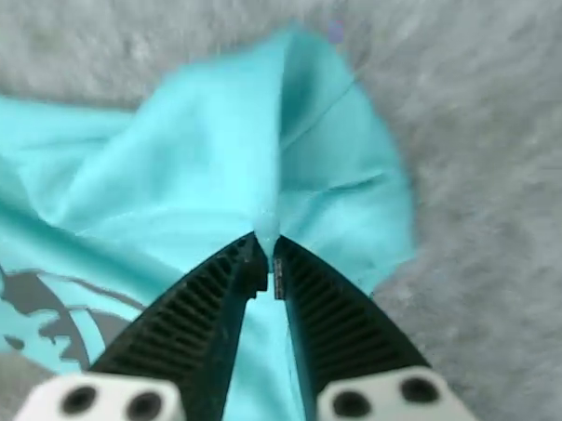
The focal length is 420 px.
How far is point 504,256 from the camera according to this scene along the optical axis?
0.168 meters

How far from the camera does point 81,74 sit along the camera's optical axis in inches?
5.63

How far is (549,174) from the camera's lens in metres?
0.149

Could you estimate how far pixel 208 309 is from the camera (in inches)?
3.96

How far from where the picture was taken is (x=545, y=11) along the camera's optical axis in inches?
4.79

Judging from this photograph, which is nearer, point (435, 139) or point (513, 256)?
point (435, 139)

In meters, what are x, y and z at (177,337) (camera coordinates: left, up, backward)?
(0.022, -0.027, -0.092)

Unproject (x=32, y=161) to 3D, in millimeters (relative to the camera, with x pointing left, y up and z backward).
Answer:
(89, 18, -151)

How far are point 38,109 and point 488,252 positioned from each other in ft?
0.577

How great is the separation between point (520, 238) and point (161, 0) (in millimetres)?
153

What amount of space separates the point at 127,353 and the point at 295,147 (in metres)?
0.085

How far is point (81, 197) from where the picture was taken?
0.502 ft

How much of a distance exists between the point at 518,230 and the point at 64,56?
0.174m

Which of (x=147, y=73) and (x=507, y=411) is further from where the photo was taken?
(x=507, y=411)

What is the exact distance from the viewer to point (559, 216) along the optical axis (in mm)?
157

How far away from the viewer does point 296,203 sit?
0.154 metres

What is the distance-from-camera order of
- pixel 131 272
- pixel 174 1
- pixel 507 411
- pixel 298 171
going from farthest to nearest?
1. pixel 507 411
2. pixel 131 272
3. pixel 298 171
4. pixel 174 1
